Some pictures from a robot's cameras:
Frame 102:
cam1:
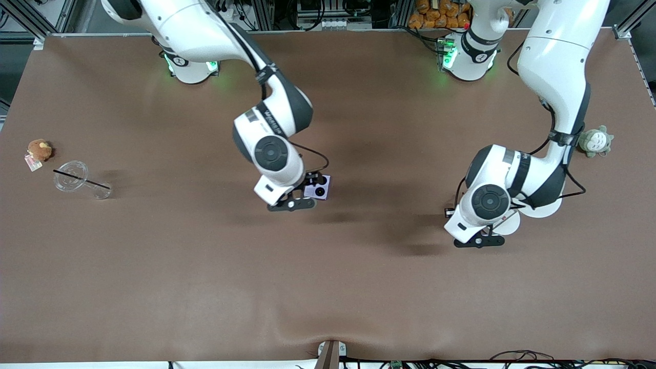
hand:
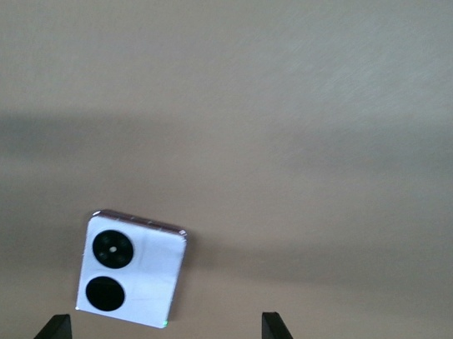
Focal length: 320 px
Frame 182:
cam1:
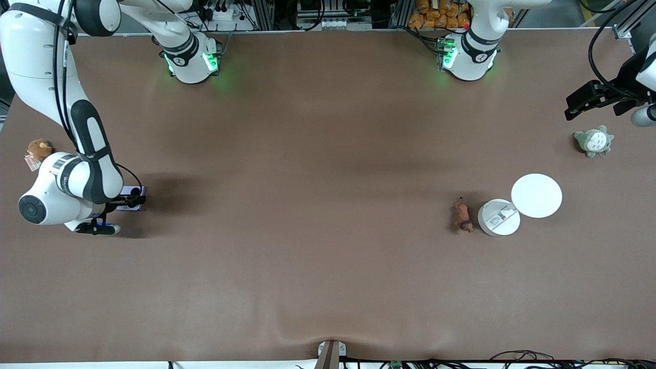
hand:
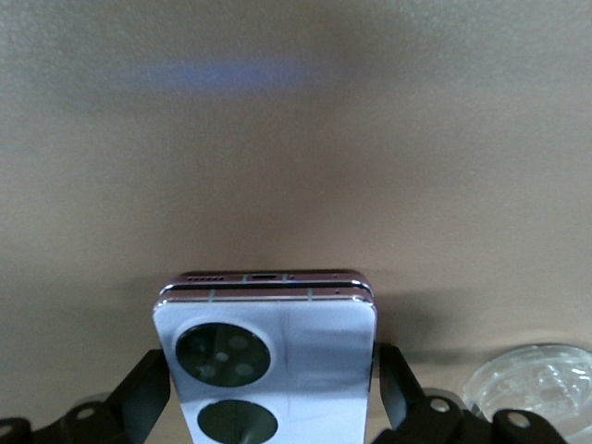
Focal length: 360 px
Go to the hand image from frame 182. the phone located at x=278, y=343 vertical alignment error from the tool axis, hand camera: 2.3 cm up
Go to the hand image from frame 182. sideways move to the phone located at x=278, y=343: 0.4 cm right
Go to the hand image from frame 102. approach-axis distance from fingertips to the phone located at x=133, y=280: 8.1 cm
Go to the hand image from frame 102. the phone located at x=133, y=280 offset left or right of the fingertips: 3.0 cm left
